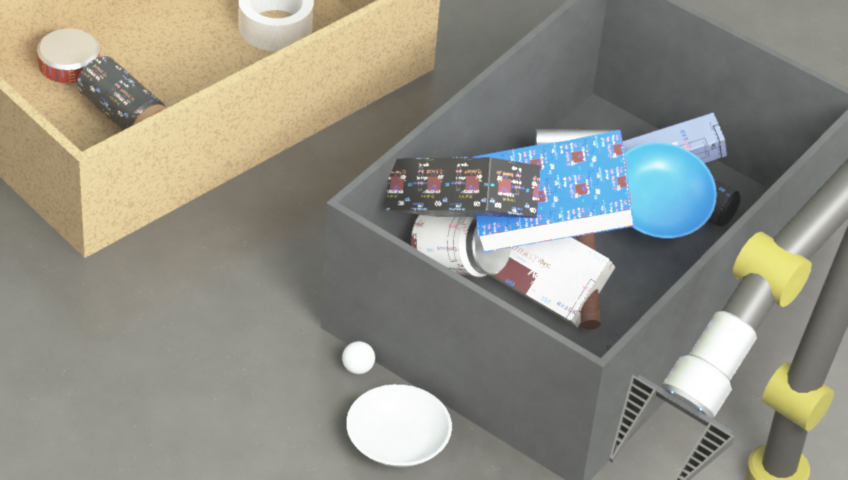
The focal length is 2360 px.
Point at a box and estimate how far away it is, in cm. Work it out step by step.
Location: (464, 187)
Endpoints: (387, 186), (538, 187)
Size in the image = √((538 − 387)² + (187 − 186)²) = 151 px
Real size ≈ 18.9 cm
Depth = focal length × real size / size in the image = 2360 × 18.9 / 151 = 295.4 cm
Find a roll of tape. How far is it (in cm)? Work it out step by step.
Location: (274, 28)
Endpoints: (239, 25), (311, 25)
Size in the image = 311 − 239 = 72 px
Real size ≈ 10.1 cm
Depth = focal length × real size / size in the image = 2360 × 10.1 / 72 = 331.1 cm
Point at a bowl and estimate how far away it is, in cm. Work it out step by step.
Location: (399, 425)
Endpoints: (347, 426), (450, 426)
Size in the image = 450 − 347 = 103 px
Real size ≈ 12.4 cm
Depth = focal length × real size / size in the image = 2360 × 12.4 / 103 = 284.1 cm
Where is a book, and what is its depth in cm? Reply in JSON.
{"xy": [567, 192], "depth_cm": 287.1}
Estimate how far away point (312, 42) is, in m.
3.089
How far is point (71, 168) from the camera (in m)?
2.929
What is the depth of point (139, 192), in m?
3.021
